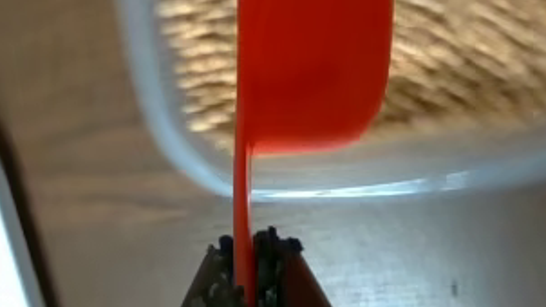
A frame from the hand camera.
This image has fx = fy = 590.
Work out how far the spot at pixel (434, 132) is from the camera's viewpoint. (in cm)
Somewhere near 20.5 cm.
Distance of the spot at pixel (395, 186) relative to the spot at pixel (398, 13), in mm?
About 60 mm, straight-line.
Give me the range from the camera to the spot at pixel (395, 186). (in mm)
Depth: 196 mm.
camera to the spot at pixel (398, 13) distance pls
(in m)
0.204 m, roughly.
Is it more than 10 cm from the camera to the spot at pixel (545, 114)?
yes
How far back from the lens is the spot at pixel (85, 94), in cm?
Close to 30.0 cm.
